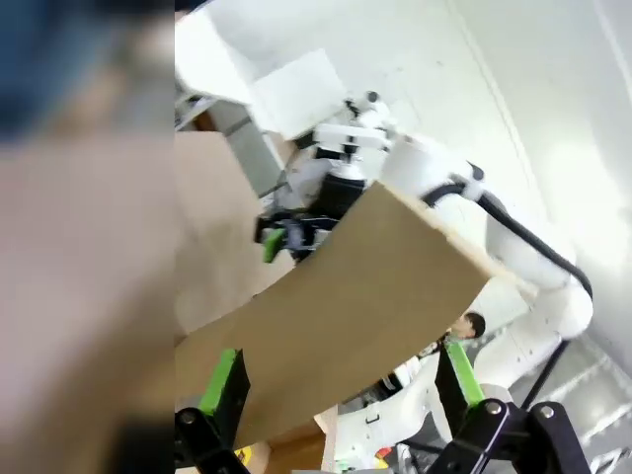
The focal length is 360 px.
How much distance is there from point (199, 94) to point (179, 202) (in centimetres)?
43.9

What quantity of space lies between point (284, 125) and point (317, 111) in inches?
8.02

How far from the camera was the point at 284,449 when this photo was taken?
0.377 meters

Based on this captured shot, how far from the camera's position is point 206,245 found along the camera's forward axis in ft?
1.638

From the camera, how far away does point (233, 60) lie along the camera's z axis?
5.973 feet

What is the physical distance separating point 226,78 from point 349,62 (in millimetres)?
2080

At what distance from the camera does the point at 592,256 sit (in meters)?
2.411

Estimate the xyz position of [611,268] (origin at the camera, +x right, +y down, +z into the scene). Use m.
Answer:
(2.354, 0.205, 2.155)

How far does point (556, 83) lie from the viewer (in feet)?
6.232

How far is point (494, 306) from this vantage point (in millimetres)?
3445

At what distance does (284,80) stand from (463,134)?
5.953ft

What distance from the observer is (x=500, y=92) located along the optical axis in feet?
8.844

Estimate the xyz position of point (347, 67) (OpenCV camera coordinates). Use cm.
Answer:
(25.6, -147.7, 277.1)

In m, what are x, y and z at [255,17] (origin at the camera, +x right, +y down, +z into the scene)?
(-0.423, -1.548, 2.098)

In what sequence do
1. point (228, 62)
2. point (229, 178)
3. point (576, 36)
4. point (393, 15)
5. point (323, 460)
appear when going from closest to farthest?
point (323, 460) < point (229, 178) < point (228, 62) < point (576, 36) < point (393, 15)

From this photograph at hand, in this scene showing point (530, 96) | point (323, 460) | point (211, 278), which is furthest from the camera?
point (530, 96)

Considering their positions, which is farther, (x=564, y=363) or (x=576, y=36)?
(x=564, y=363)

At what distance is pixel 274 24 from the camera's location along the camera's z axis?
232.2cm

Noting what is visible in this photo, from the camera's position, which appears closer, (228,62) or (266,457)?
(266,457)

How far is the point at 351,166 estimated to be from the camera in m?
0.414

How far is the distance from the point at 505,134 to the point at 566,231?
3.456 feet

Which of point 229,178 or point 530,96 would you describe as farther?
point 530,96

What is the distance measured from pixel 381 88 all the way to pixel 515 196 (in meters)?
1.597
